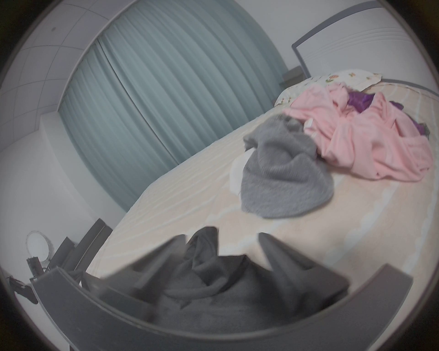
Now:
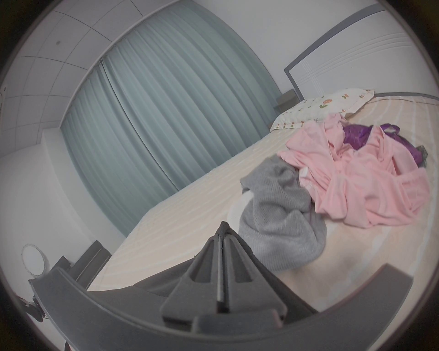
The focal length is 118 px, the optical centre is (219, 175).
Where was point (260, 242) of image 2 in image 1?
[266, 188]
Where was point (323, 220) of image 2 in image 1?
[329, 173]
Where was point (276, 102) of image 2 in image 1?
[282, 78]
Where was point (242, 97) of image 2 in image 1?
[247, 70]
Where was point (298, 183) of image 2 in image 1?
[303, 132]
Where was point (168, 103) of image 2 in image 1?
[169, 76]
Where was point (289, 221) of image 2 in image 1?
[296, 162]
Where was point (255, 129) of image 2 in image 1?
[260, 104]
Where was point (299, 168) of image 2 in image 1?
[304, 120]
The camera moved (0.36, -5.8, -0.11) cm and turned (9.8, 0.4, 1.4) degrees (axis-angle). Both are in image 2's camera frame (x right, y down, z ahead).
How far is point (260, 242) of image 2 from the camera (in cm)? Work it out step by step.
Match in image 1: (266, 188)
Lens distortion: too large to triangulate
Estimated depth ≈ 16.0 cm
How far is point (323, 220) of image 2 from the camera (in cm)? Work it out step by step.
Match in image 1: (329, 173)
Lens distortion: too large to triangulate
Estimated depth ≈ 14.3 cm
